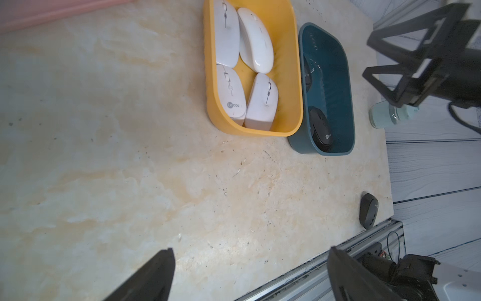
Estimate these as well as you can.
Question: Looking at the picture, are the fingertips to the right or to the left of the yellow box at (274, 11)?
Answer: left

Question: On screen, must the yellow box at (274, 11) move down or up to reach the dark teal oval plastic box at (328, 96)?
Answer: down

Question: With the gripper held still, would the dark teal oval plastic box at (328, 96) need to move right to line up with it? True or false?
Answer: false

